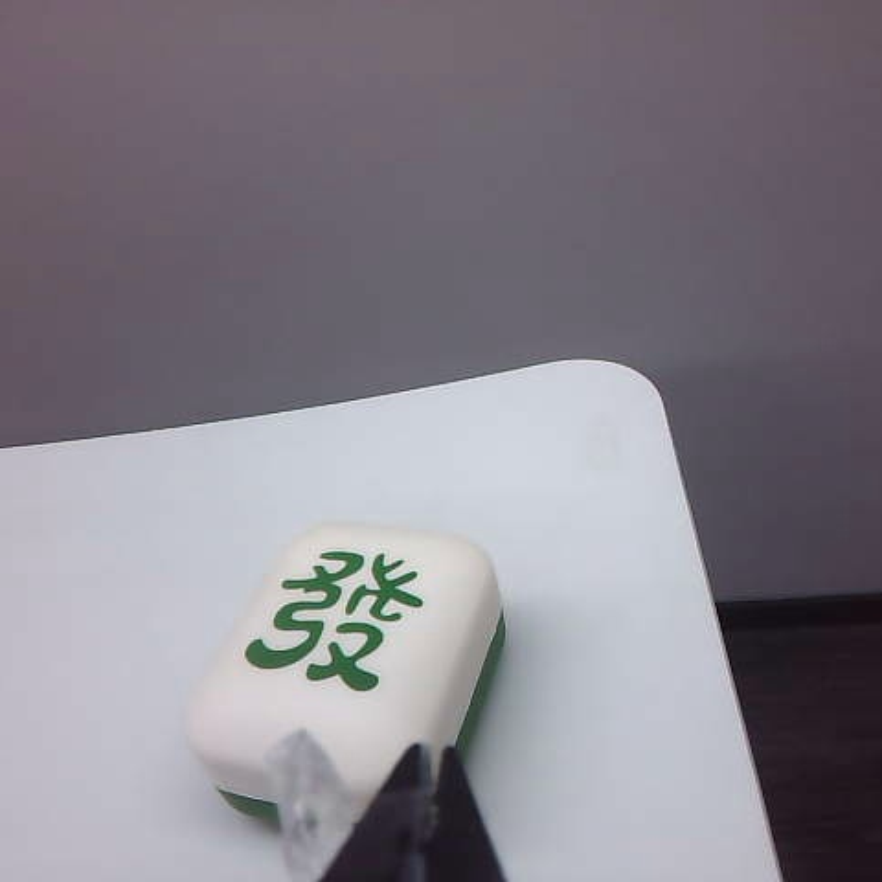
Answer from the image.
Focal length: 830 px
Q: Euclidean distance, fingertips → the foam mahjong at x=351, y=660? Answer in millimetres.
A: The foam mahjong at x=351, y=660 is 177mm away.
